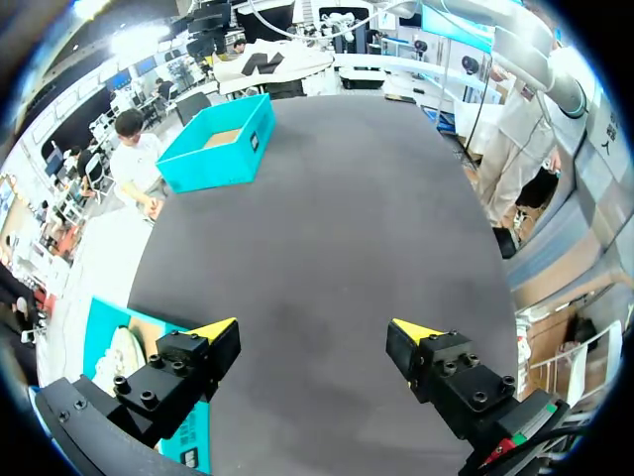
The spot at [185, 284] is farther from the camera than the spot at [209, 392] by 34 centimeters.
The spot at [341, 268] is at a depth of 40 centimeters.
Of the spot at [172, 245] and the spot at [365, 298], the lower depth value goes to the spot at [365, 298].
